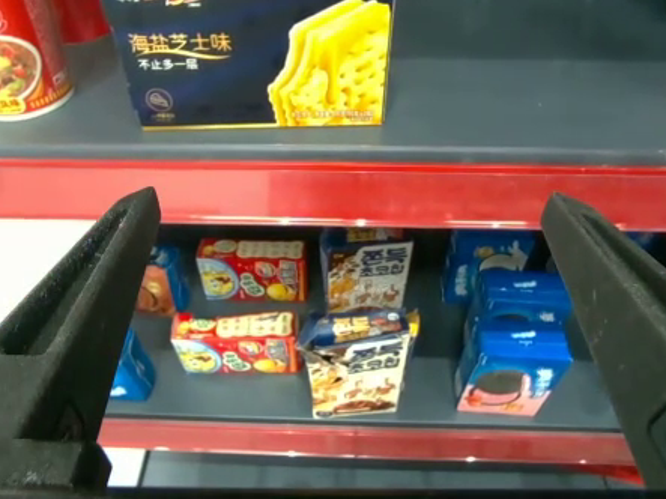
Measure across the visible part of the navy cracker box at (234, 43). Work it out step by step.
Actual size ≈ 15.7 cm
Opposite edges: (116, 43), (388, 43)
Size in the image = 388 - 116 = 272 px
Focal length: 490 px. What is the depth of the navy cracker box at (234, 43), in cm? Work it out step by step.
Distance from the camera = focal length * actual size / size in the image = 490 * 15.7 / 272 = 28.3 cm
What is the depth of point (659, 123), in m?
0.322
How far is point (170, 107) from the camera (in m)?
0.314
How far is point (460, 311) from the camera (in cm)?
68.9
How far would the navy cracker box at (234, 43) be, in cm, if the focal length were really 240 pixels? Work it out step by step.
Distance from the camera = focal length * actual size / size in the image = 240 * 15.7 / 272 = 13.9 cm
